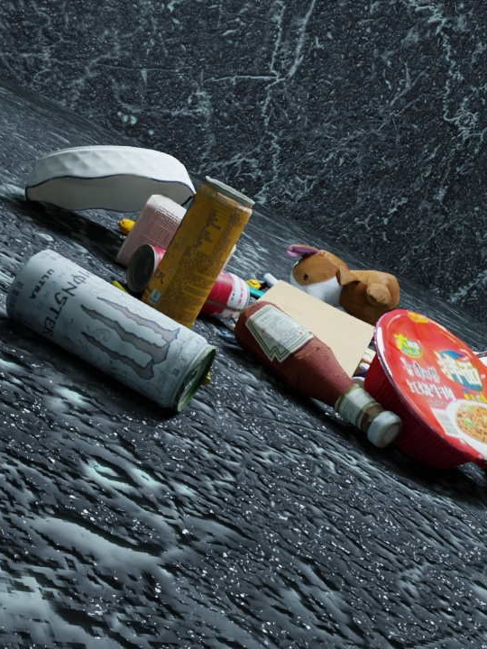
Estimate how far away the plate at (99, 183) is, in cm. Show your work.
Endpoints: (25, 183), (192, 183)
Physical size ~ 20.9 cm
Size in pixels = 192 - 25 = 167 px
Focal length ~ 830 px
Distance from the camera = focal length * physical size / size in pixels = 830 * 20.9 / 167 = 103.9 cm
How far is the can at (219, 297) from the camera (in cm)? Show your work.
Endpoints: (127, 265), (249, 300)
Physical size ~ 14.0 cm
Size in pixels = sqrt((249 - 127)**2 + (300 - 265)**2) = 127 px
Distance from the camera = focal length * physical size / size in pixels = 830 * 14.0 / 127 = 91.5 cm
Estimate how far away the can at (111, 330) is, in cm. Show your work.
Endpoints: (17, 274), (202, 383)
Physical size ~ 15.6 cm
Size in pixels = sqrt((202 - 17)**2 + (383 - 274)**2) = 215 px
Distance from the camera = focal length * physical size / size in pixels = 830 * 15.6 / 215 = 60.2 cm
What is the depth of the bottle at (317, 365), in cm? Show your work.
Endpoints: (243, 310), (395, 440)
Physical size ~ 19.7 cm
Size in pixels = sqrt((395 - 243)**2 + (440 - 310)**2) = 200 px
Distance from the camera = focal length * physical size / size in pixels = 830 * 19.7 / 200 = 81.8 cm
